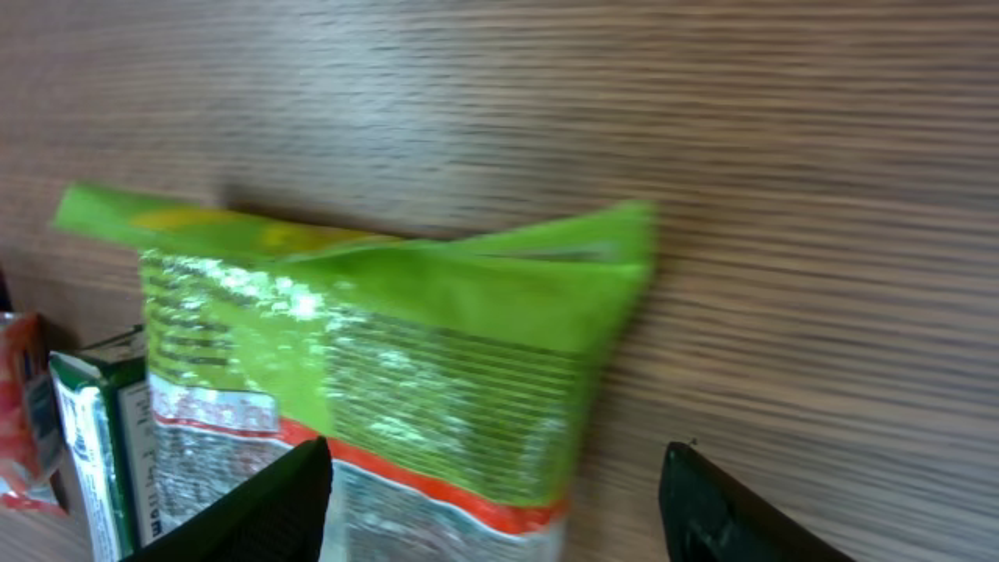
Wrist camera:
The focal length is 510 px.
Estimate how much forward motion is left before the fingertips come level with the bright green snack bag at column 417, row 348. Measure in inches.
1.0 in
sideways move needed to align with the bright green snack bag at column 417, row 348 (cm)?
left 1.7 cm
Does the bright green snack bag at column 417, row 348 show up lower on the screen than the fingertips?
no
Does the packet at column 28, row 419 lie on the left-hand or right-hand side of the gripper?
left
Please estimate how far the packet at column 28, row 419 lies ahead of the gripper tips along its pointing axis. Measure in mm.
90 mm
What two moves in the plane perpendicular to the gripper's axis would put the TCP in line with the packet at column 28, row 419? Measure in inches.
left 7.5 in and down 2.6 in
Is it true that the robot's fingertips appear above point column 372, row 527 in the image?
yes
